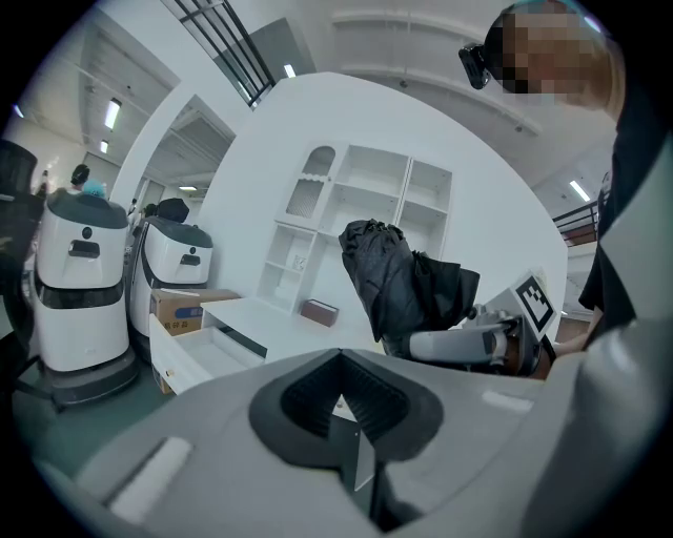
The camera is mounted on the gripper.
The estimated depth of the spot at pixel <208, 202> from the camera is 55.6 inches.
The distance from the camera to the spot at pixel <318, 168> exceeds that to the spot at pixel <444, 268> by 29.9 inches.
The spot at pixel <300, 168> is at a depth of 35.9 inches.
